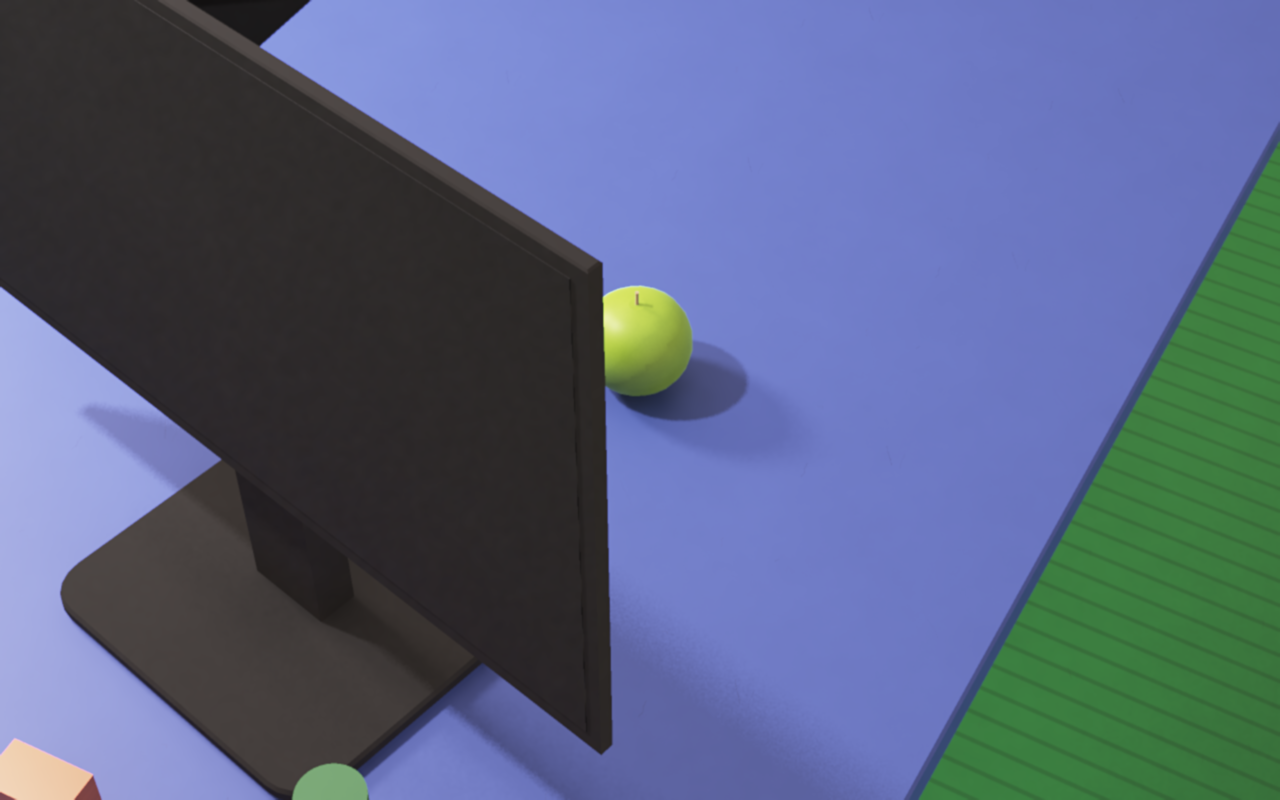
Estimate the distance between the camera and pixel (364, 102). (in feet) Answer in JSON. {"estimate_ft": 4.9}
Does the monitor at (321, 386) appear deeper in the image than pixel (20, 294)? Answer in JSON. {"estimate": false}
Pixel (308, 773) — depth? (in feet) Answer in JSON. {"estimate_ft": 2.7}
From the camera's viewpoint, is pixel (1079, 705) closer in than pixel (766, 505)? Answer in JSON. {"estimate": false}
